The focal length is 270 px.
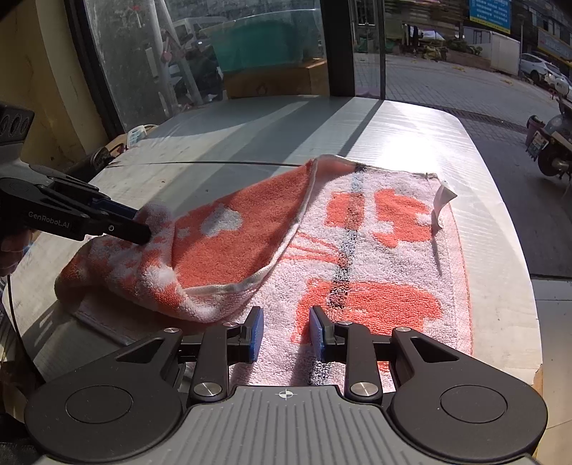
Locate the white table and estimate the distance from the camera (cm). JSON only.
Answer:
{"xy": [410, 132], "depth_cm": 35.4}

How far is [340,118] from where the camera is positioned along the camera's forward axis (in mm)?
406

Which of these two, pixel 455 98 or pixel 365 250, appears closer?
pixel 365 250

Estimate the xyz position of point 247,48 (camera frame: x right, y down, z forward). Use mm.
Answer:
(-99, -508, 541)

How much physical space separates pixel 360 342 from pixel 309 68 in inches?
27.59

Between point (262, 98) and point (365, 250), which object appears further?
point (262, 98)

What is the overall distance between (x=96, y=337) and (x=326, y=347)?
20.0cm

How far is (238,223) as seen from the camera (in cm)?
23.3

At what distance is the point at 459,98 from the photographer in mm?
2912

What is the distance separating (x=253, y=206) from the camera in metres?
0.24

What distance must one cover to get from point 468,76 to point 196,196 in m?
6.03

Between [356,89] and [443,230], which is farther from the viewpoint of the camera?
[356,89]

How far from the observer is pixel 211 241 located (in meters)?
0.22

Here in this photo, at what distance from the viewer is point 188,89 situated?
64.3 cm

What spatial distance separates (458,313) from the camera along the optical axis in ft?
0.51

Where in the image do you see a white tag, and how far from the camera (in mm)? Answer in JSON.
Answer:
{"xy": [441, 200], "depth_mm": 219}

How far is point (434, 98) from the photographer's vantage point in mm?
2879

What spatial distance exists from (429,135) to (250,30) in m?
0.48

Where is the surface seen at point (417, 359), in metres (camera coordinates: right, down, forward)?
(0.038, 0.032, 0.066)
